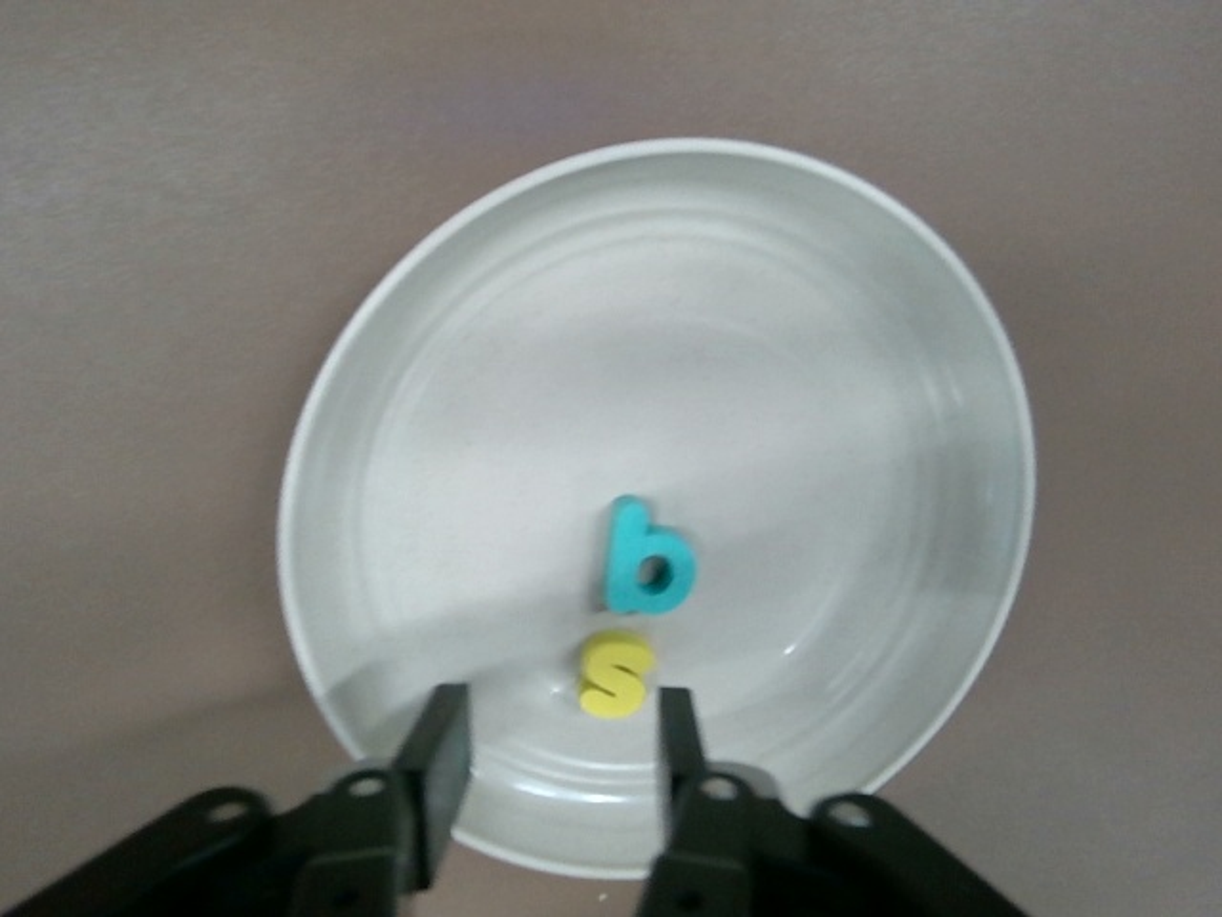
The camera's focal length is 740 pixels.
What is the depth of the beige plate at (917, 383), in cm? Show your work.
Physical size ≈ 19.3 cm
Opposite edges: (292, 635), (1015, 363)
Apparent size = √((1015 - 292)² + (635 - 363)²) = 772 px
Depth = focal length × physical size / apparent size = 740 × 19.3 / 772 = 18.5 cm
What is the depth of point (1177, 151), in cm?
21.8
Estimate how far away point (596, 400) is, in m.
0.196
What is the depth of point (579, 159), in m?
0.159
